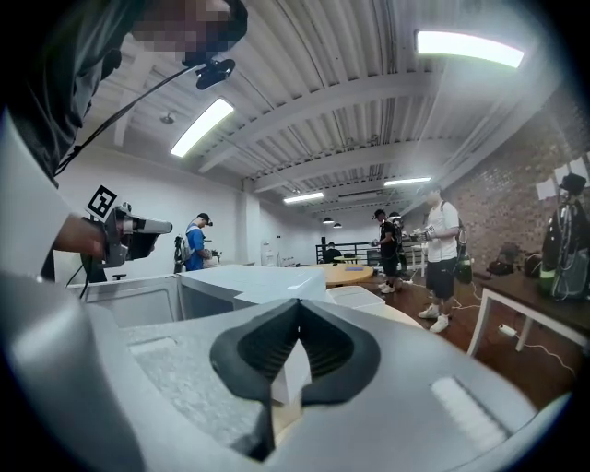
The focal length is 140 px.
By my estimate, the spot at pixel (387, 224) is 216 centimetres from the camera.
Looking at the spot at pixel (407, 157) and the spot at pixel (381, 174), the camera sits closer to the spot at pixel (407, 157).
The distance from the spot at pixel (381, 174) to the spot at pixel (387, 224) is 204 centimetres.
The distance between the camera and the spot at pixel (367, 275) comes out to 116 centimetres.
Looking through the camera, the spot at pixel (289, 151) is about 250 centimetres away.
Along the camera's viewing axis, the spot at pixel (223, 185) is 286 centimetres out.
